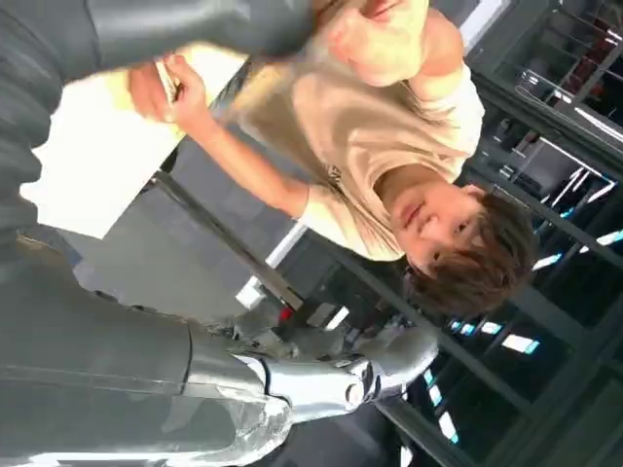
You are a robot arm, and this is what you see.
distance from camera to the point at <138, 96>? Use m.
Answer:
Approximately 0.493 m.
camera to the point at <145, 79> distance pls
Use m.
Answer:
Approximately 0.480 m.
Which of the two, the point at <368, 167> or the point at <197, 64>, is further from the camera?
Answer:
The point at <368, 167>.
